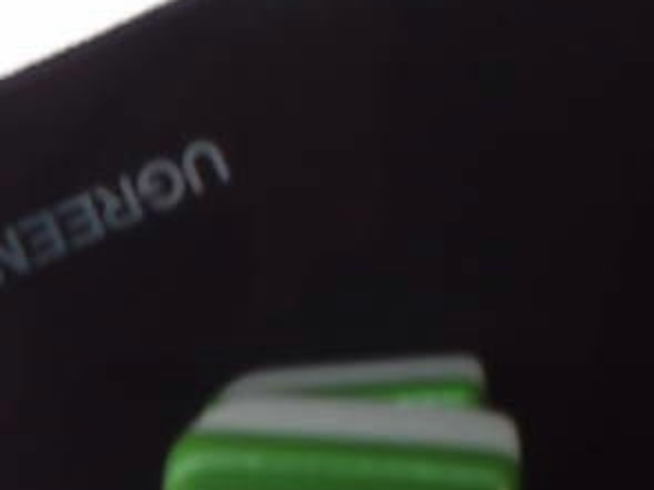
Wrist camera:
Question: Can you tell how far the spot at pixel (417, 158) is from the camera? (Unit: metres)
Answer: ~0.132 metres

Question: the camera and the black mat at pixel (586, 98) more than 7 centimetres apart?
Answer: Yes

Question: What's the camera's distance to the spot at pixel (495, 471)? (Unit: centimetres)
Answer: ~8.9 centimetres

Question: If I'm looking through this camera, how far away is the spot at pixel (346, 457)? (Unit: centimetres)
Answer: ~9.1 centimetres

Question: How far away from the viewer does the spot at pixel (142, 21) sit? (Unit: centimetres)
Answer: ~13.8 centimetres

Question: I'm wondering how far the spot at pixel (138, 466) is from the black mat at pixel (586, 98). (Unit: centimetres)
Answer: ~7.8 centimetres

